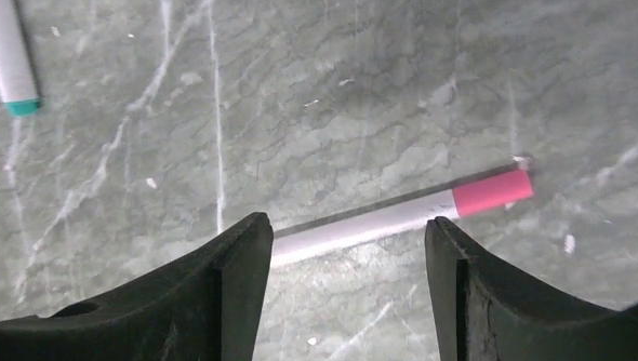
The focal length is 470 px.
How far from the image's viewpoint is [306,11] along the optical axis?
7.22 inches

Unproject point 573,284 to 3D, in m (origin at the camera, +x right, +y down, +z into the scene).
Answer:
(0.111, 0.046, 0.195)

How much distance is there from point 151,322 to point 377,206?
140 mm

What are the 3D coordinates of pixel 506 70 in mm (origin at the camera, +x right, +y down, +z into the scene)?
(72, -42, 173)

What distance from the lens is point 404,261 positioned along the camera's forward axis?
20.9 centimetres

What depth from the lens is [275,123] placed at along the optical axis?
0.662 feet

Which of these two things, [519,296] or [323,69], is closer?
[519,296]

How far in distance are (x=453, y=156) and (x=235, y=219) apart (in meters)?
0.103

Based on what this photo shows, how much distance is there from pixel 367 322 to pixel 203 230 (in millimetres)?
89

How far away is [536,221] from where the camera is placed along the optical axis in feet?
0.622

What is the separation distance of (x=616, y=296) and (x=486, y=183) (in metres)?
0.080

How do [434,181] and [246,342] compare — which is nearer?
[246,342]

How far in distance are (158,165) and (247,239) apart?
0.109m

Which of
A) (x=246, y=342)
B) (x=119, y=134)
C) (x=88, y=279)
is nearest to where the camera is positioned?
(x=246, y=342)

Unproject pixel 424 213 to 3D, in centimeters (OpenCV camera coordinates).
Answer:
(4.5, 1.4, 19.6)

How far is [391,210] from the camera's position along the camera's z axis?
19.9 cm

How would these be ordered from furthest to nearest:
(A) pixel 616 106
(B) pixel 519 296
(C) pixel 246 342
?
(A) pixel 616 106 > (C) pixel 246 342 > (B) pixel 519 296

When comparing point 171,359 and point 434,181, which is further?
point 434,181

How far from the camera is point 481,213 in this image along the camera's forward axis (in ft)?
0.637

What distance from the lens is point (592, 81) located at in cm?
16.7

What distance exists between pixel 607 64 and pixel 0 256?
301mm

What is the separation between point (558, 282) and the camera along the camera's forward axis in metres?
0.196

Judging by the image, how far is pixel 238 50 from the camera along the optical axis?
0.640 feet
